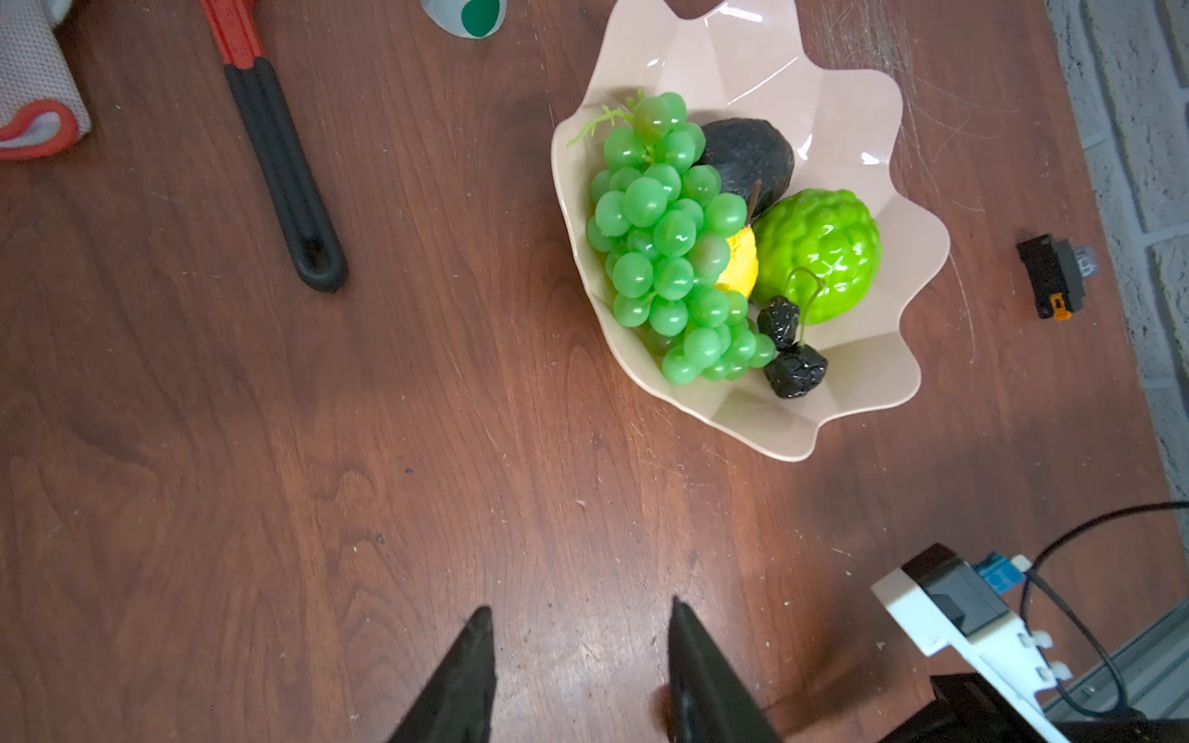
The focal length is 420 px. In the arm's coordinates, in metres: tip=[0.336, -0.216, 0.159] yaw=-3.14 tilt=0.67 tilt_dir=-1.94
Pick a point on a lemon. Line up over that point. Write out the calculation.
Lemon: at (740, 272)
Spot straight below the gripper: (507, 520)
Offset right in the picture: about 0.118 m
Offset up in the picture: about 0.128 m
Picture right, in the arm's axes = (cos(yaw), sin(yaw)) = (cos(-3.14), sin(-3.14)) = (-1.000, -0.002)
Picture up, in the arm's axes = (-sin(yaw), cos(yaw)) = (0.002, -1.000)
Move = offset right * picture right + offset up * picture up = 0.118 * (-1.000, -0.002) + 0.128 * (0.002, -1.000) = (-0.118, -0.128) m
Goal = tip + move = (0.336, -0.216) + (-0.118, -0.128) = (0.218, -0.344) m
Length of the move = sqrt((-0.118)^2 + (-0.128)^2) = 0.174 m
Lined up to begin with (within 0.02 m)? 0.174 >= 0.02, so no
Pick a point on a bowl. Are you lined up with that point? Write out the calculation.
Bowl: at (728, 57)
Spot straight below the gripper: (507, 520)
Offset right in the picture: about 0.127 m
Offset up in the picture: about 0.268 m
Picture right, in the arm's axes = (cos(yaw), sin(yaw)) = (cos(-3.14), sin(-3.14)) = (-1.000, -0.002)
Picture up, in the arm's axes = (-sin(yaw), cos(yaw)) = (0.002, -1.000)
Move = offset right * picture right + offset up * picture up = 0.127 * (-1.000, -0.002) + 0.268 * (0.002, -1.000) = (-0.126, -0.268) m
Goal = tip + move = (0.336, -0.216) + (-0.126, -0.268) = (0.210, -0.484) m
Length of the move = sqrt((-0.126)^2 + (-0.268)^2) = 0.296 m
Lined up (within 0.02 m)? 0.296 >= 0.02, so no
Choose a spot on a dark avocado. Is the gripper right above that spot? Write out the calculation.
Dark avocado: at (749, 150)
Spot straight below the gripper: (507, 520)
Offset right in the picture: about 0.123 m
Offset up in the picture: about 0.194 m
Picture right, in the arm's axes = (cos(yaw), sin(yaw)) = (cos(-3.14), sin(-3.14)) = (-1.000, -0.002)
Picture up, in the arm's axes = (-sin(yaw), cos(yaw)) = (0.002, -1.000)
Move = offset right * picture right + offset up * picture up = 0.123 * (-1.000, -0.002) + 0.194 * (0.002, -1.000) = (-0.123, -0.194) m
Goal = tip + move = (0.336, -0.216) + (-0.123, -0.194) = (0.213, -0.410) m
Length of the move = sqrt((-0.123)^2 + (-0.194)^2) = 0.230 m
Lined up (within 0.02 m)? 0.230 >= 0.02, so no
